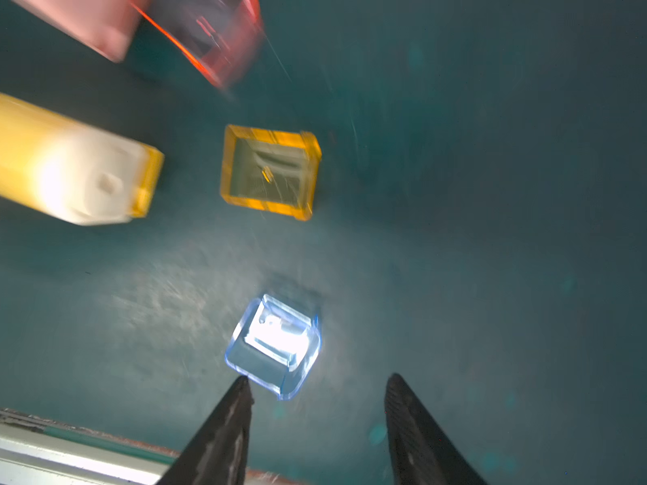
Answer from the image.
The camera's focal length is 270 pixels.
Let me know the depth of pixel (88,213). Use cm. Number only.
14.3
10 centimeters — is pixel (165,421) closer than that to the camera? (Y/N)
N
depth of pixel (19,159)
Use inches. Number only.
4.9
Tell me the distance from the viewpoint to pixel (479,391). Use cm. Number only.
23.9
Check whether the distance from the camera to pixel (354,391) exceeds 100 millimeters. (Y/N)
Y
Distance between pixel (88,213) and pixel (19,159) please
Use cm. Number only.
3.4
